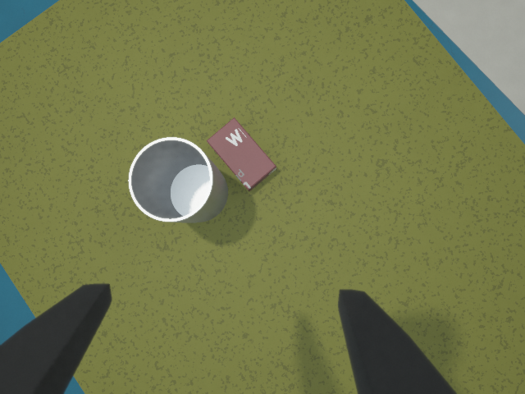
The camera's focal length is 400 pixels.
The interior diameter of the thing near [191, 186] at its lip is 5.3 cm.
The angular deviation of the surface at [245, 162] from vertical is 90 deg.
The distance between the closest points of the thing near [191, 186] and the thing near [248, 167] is 0.8 cm.
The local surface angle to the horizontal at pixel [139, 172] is 90 deg.
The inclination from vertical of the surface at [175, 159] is 1 deg.
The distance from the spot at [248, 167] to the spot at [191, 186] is 5.6 cm.
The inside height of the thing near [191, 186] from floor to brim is 8.9 cm.
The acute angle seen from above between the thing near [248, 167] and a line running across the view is 50 deg.
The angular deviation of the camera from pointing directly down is 6 deg.
